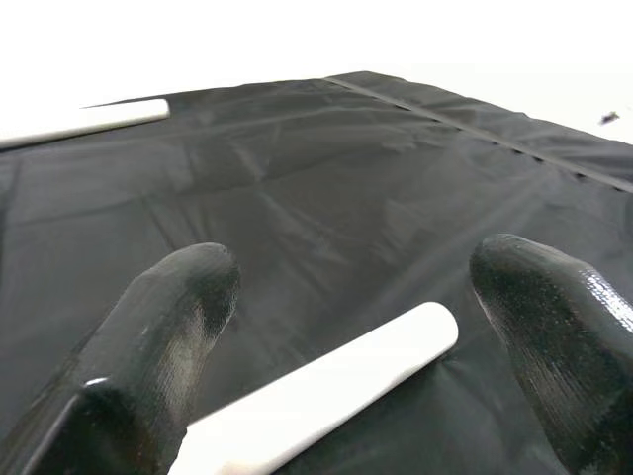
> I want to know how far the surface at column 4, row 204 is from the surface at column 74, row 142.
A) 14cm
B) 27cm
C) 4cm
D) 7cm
A) 14cm
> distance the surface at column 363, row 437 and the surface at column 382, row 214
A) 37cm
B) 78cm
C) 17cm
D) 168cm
C) 17cm
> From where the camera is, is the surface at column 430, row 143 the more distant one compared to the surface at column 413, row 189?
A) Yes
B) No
A) Yes
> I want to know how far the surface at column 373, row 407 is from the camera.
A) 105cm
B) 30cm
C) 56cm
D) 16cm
D) 16cm
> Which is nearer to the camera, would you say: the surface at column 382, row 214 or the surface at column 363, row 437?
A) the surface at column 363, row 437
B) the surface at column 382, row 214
A) the surface at column 363, row 437
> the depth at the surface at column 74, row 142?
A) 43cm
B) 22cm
A) 43cm
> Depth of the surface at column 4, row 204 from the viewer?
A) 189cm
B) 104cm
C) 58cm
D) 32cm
D) 32cm
